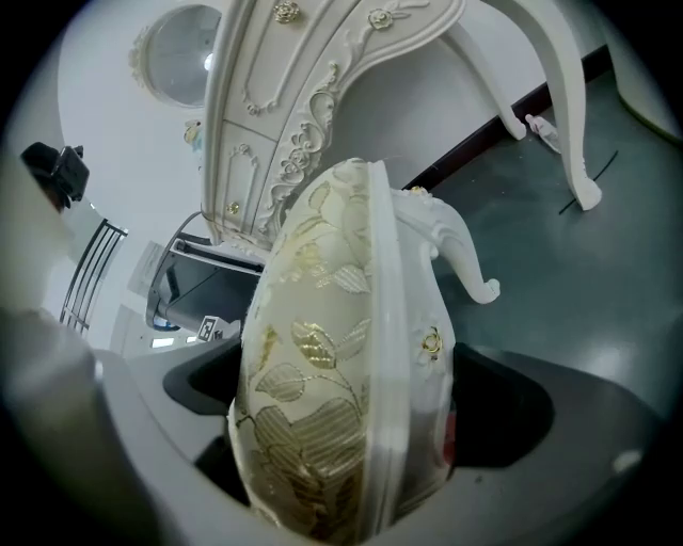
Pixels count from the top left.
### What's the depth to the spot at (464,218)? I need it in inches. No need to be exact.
roughly 24 in

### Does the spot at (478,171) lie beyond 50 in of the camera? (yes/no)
no

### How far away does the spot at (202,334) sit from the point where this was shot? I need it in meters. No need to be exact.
roughly 0.28 m

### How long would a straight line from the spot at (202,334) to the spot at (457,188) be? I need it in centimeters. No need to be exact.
roughly 117 cm

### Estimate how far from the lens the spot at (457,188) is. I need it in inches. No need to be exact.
roughly 28 in

